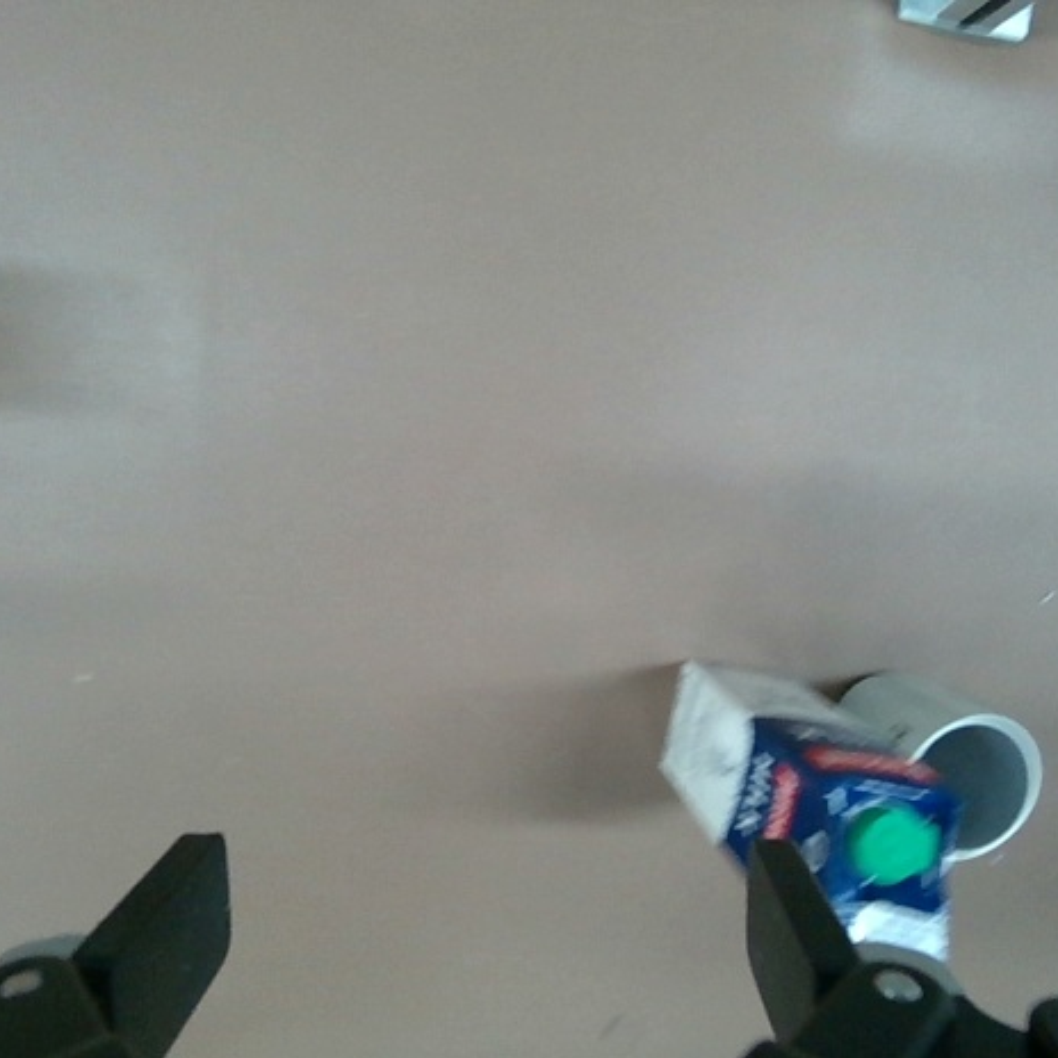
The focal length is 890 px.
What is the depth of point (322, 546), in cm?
51.4
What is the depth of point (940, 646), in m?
0.57
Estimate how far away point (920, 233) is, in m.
0.53
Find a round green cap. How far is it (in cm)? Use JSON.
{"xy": [892, 844], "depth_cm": 36.2}
